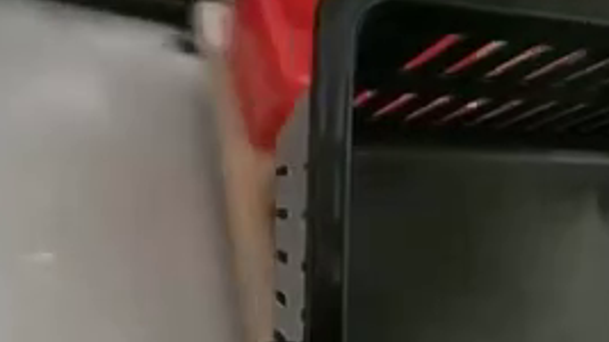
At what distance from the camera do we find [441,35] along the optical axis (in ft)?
0.367

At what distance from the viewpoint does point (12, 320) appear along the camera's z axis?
352 millimetres

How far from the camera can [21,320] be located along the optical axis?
13.92 inches

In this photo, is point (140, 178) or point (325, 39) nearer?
point (325, 39)

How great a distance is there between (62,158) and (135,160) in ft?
0.145

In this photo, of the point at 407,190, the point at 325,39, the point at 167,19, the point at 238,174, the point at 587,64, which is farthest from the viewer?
the point at 167,19

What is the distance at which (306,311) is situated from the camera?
0.296 feet

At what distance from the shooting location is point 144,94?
482 millimetres

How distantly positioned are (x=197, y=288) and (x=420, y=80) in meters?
0.301

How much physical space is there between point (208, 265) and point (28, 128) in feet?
0.426

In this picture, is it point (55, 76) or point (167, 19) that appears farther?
point (167, 19)

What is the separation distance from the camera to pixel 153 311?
393 mm

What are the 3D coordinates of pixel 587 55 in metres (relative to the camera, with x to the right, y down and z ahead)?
(0.044, -0.018, 0.123)

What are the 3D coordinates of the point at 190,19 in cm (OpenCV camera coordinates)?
(-8.1, -10.5, 53.2)

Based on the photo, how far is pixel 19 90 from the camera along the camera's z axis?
0.437 metres

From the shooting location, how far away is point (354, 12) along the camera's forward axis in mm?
95

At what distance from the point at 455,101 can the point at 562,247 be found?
2.27 inches

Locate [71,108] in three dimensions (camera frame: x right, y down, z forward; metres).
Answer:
(-0.140, -0.037, 0.447)

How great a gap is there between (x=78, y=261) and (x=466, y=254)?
0.872 ft

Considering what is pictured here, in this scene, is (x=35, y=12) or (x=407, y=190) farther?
(x=35, y=12)

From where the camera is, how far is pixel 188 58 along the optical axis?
0.520m

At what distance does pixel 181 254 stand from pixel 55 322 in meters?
0.087

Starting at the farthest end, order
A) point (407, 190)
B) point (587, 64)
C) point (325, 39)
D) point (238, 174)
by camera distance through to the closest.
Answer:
point (238, 174) → point (407, 190) → point (587, 64) → point (325, 39)
